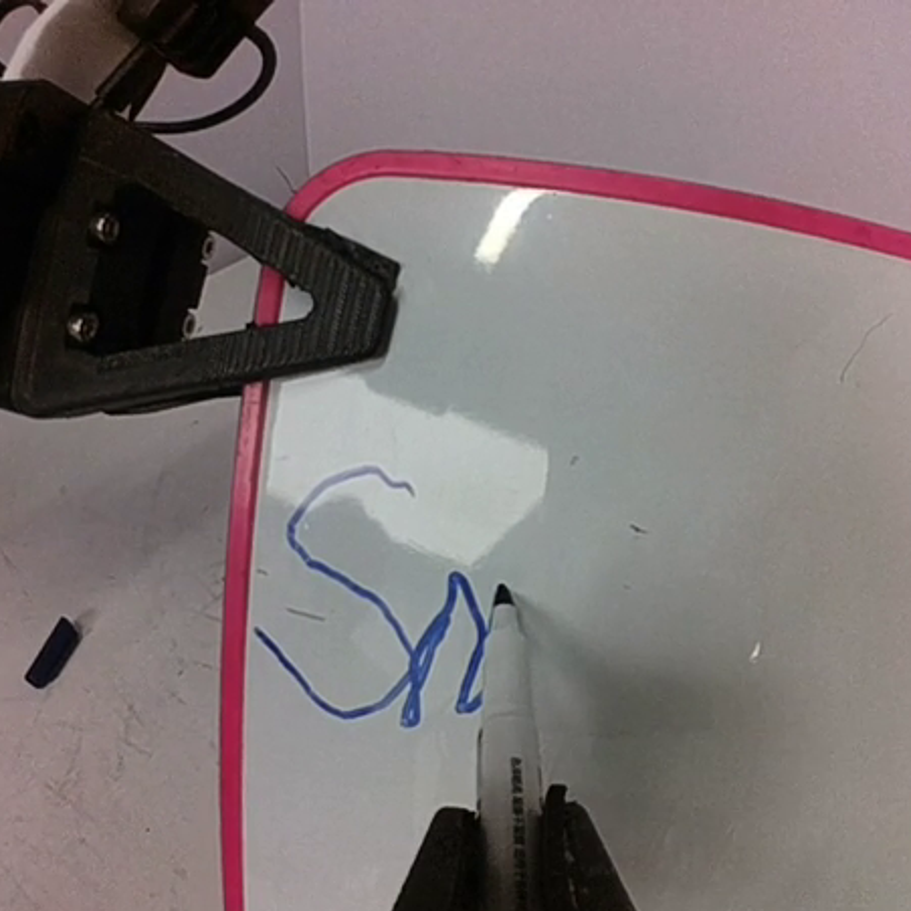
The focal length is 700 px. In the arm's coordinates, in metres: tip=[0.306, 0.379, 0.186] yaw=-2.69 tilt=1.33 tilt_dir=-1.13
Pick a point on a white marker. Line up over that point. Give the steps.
White marker: pixel (510, 796)
Spot straight below the gripper: (521, 834)
Offset right in the image ≈ -0.002 m
Offset up in the image ≈ 0.004 m
Image right, in the arm's axes = (cos(yaw), sin(yaw)) = (cos(-2.69), sin(-2.69)) = (-0.900, -0.436)
Image up, in the arm's axes = (-sin(yaw), cos(yaw)) = (0.436, -0.900)
Move = offset right × image right + offset up × image up = -0.002 × (-0.900, -0.436) + 0.004 × (0.436, -0.900) = (0.004, -0.003) m
Target = tip + move = (0.306, 0.379) + (0.004, -0.003) = (0.310, 0.376) m
Length of the move = √(0.004² + (-0.003)²) = 0.005 m
Lined up before the move (within 0.02 m)? 0.005 < 0.02, so yes
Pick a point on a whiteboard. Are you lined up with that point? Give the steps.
Whiteboard: pixel (815, 493)
Spot straight below the gripper: (521, 834)
Offset right in the image ≈ 0.059 m
Offset up in the image ≈ 0.060 m
Image right, in the arm's axes = (cos(yaw), sin(yaw)) = (cos(-2.69), sin(-2.69)) = (-0.900, -0.436)
Image up, in the arm's axes = (-sin(yaw), cos(yaw)) = (0.436, -0.900)
Move = offset right × image right + offset up × image up = 0.059 × (-0.900, -0.436) + 0.060 × (0.436, -0.900) = (-0.027, -0.080) m
Target = tip + move = (0.306, 0.379) + (-0.027, -0.080) = (0.279, 0.299) m
Length of the move = √((-0.027)² + (-0.080)²) = 0.084 m
Lined up (within 0.02 m)? 0.084 ≥ 0.02, so no
